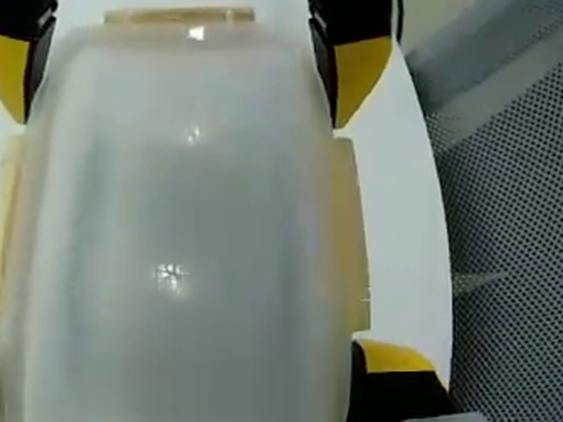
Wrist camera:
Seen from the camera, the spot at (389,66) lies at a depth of 23 centimetres.
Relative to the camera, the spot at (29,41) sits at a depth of 9 centimetres.
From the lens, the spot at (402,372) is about 10 centimetres away.
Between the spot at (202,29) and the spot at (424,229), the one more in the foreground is the spot at (202,29).
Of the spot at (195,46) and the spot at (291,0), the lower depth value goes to the spot at (195,46).
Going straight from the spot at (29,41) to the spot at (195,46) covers 9 centimetres.
